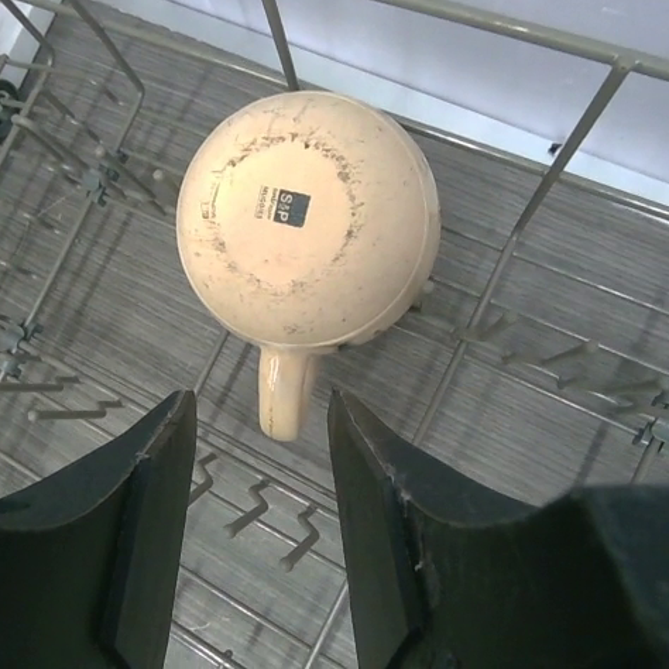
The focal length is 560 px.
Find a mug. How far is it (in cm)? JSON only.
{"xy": [309, 206], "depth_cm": 17.9}
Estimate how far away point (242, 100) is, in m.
0.34
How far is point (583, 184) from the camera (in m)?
0.29
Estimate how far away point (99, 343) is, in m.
0.34
